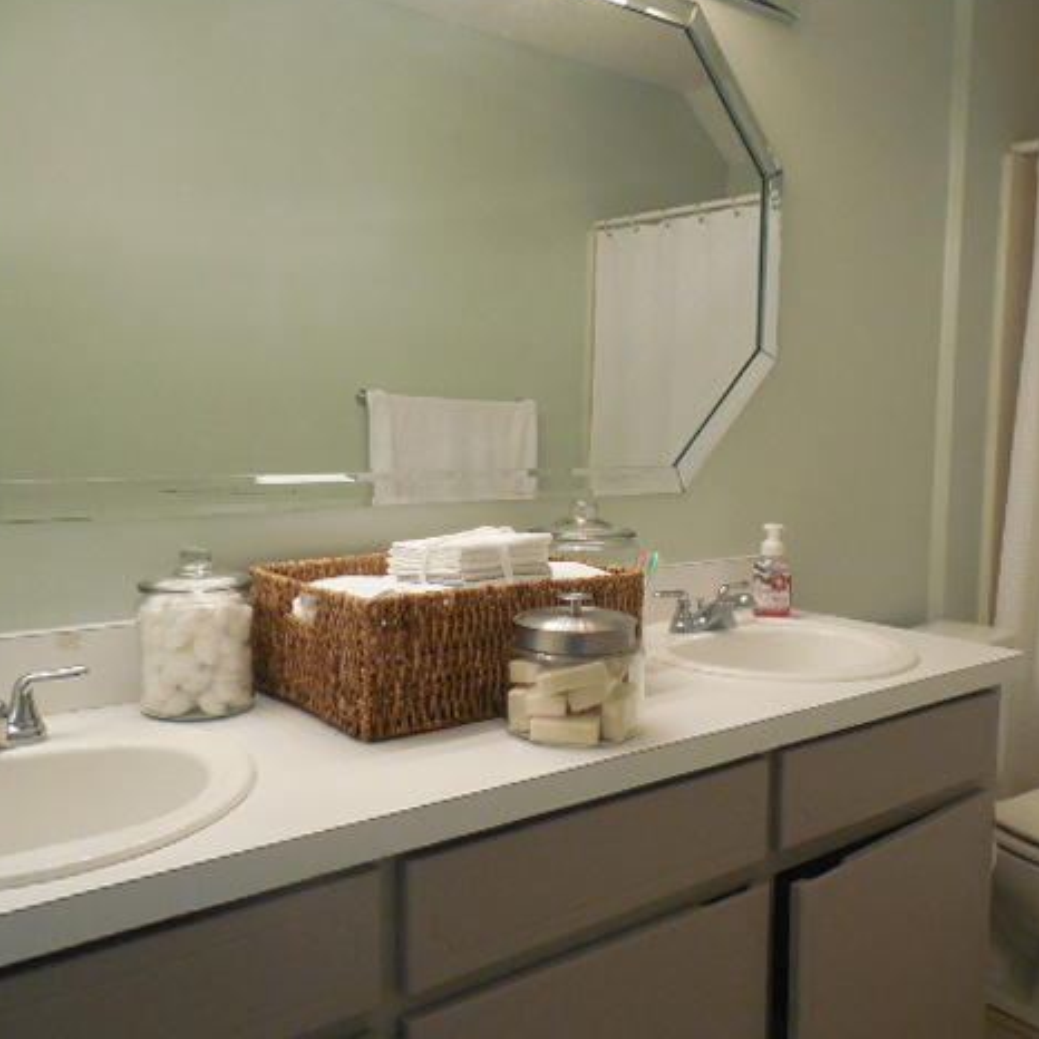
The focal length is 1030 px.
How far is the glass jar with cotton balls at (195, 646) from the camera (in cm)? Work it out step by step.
Opposite edges: (195, 549), (195, 721)
Physical size: about 22.6 cm
Apparent size = 721 - 549 = 172 px
Depth = focal length * physical size / apparent size = 1030 * 22.6 / 172 = 135.3 cm
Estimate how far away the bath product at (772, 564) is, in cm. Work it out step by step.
Opposite edges: (772, 522), (772, 616)
Physical size: about 19.2 cm
Apparent size = 616 - 522 = 94 px
Depth = focal length * physical size / apparent size = 1030 * 19.2 / 94 = 210.4 cm
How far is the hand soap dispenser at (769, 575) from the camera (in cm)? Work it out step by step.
Opposite edges: (772, 522), (772, 616)
Physical size: about 19.1 cm
Apparent size = 616 - 522 = 94 px
Depth = focal length * physical size / apparent size = 1030 * 19.1 / 94 = 209.3 cm
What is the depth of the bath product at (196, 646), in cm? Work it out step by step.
Opposite edges: (195, 549), (195, 721)
Physical size: about 22.6 cm
Apparent size = 721 - 549 = 172 px
Depth = focal length * physical size / apparent size = 1030 * 22.6 / 172 = 135.3 cm
